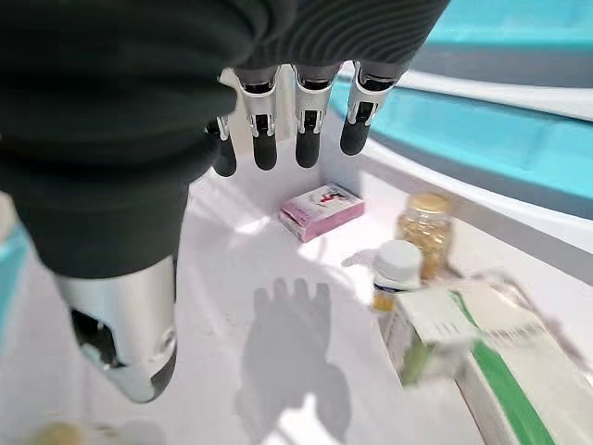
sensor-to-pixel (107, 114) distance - 4.4 cm.
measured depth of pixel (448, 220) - 27.9 cm.
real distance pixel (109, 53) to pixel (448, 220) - 29.8 cm.
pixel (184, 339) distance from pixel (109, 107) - 29.1 cm.
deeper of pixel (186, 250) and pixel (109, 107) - Pixel (186, 250).
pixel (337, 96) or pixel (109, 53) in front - Pixel (109, 53).
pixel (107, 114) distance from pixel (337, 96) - 32.8 cm.
